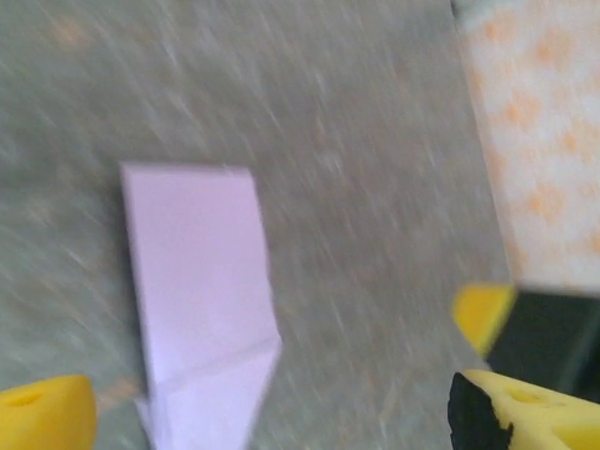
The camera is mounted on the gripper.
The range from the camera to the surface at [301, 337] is 30.3 cm.
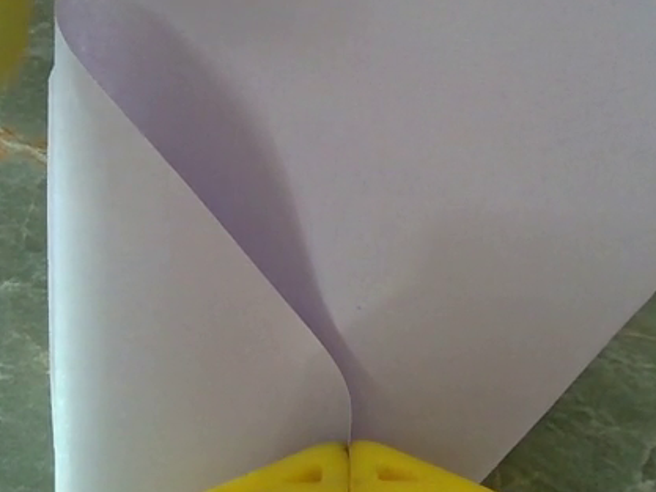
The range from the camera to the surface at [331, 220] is 9.5 cm.
